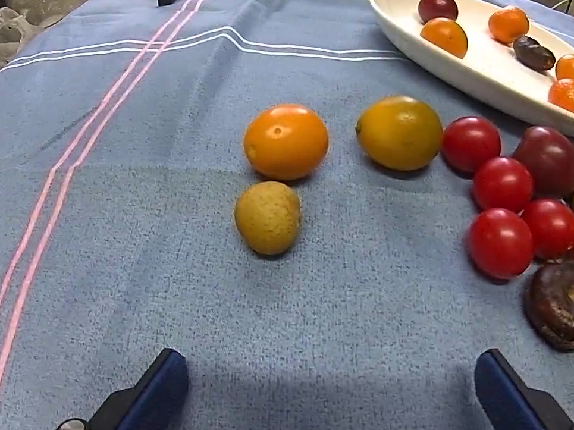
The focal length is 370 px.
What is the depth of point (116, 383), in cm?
10.5
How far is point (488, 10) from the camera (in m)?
0.323
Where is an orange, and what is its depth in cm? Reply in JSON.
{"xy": [287, 140], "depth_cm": 14.4}
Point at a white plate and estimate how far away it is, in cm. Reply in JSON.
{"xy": [508, 94], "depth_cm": 18.8}
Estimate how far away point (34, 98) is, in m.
0.183
